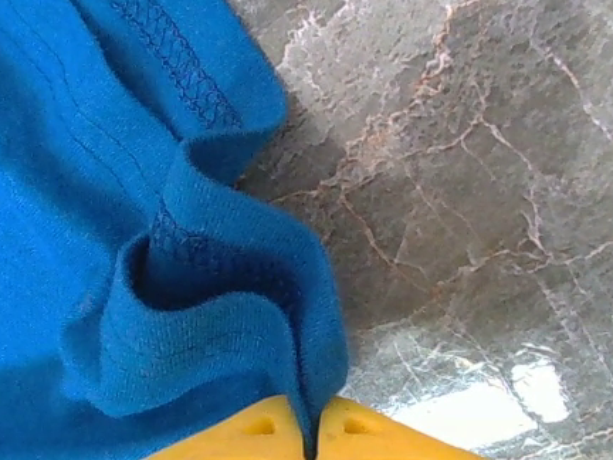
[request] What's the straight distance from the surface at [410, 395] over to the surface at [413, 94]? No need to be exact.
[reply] Roughly 6 cm.
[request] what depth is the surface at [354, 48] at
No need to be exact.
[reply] Roughly 10 cm.
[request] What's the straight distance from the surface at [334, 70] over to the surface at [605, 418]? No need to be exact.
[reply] Roughly 8 cm.
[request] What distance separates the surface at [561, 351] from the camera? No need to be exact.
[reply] Roughly 10 cm.
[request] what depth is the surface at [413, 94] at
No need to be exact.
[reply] Roughly 10 cm.
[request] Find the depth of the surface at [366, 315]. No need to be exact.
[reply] Roughly 11 cm.
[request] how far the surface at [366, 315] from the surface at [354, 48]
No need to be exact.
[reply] Roughly 5 cm.
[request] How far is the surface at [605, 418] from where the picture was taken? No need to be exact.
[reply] Roughly 10 cm.
